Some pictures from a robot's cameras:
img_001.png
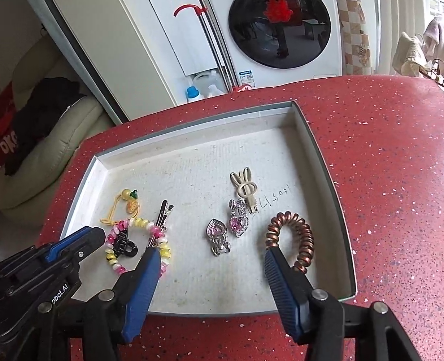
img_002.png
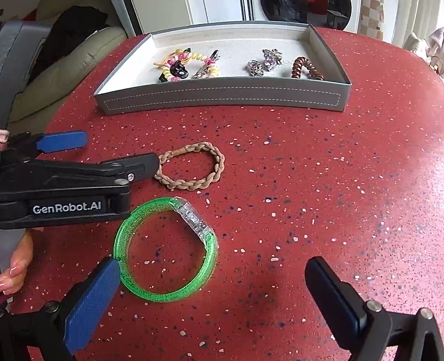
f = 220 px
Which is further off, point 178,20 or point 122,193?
Point 178,20, it's more distant.

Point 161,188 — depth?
Somewhere near 179 millimeters.

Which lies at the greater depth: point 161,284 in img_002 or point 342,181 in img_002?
Point 342,181 in img_002 is deeper.

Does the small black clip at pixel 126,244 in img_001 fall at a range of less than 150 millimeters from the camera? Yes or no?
no

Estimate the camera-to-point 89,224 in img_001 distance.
The depth is 255 millimeters.

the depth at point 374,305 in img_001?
It's 61 millimeters away.

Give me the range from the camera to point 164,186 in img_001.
254 millimeters from the camera.

